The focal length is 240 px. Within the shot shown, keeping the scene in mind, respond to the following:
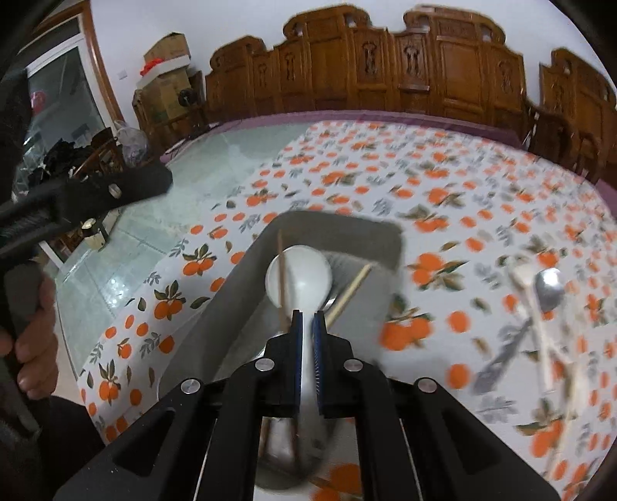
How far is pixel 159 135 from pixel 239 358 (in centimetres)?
182.2

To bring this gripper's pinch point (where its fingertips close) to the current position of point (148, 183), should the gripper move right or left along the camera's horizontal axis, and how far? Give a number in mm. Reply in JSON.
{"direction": "left", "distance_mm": 83}

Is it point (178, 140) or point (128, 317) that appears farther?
point (178, 140)

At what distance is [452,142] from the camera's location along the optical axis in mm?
403

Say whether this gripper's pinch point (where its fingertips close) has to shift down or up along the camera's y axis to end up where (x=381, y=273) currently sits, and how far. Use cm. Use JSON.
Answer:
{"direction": "up", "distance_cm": 2.4}

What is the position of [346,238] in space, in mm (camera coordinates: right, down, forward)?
(37, -20, 223)

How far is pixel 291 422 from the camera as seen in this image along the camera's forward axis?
146mm

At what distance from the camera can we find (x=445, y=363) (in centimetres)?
15.1

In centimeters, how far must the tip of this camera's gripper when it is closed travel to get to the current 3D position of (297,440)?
9.5

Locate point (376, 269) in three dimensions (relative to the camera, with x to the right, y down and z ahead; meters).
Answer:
(0.067, 0.009, 0.222)

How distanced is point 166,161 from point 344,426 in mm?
1612

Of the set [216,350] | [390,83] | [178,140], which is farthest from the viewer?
[178,140]

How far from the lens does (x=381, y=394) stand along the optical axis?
62 millimetres

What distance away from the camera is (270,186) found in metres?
0.380

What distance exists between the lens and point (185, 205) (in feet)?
1.388

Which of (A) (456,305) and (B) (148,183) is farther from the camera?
(A) (456,305)

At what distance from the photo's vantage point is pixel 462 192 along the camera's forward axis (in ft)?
0.927

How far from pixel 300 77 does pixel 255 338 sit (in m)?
1.437

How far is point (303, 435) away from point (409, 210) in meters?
0.267

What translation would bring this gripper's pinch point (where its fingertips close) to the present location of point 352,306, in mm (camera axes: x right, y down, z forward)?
(39, 4, 74)

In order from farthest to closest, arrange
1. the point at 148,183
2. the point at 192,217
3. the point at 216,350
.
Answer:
the point at 192,217 > the point at 216,350 > the point at 148,183

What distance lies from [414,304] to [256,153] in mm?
493

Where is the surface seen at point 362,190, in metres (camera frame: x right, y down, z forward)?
(0.078, -0.098, 0.320)

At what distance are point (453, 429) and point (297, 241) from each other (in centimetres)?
21.3

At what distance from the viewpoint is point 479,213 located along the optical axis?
0.817ft

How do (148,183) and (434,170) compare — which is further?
(434,170)

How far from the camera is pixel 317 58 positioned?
0.970m
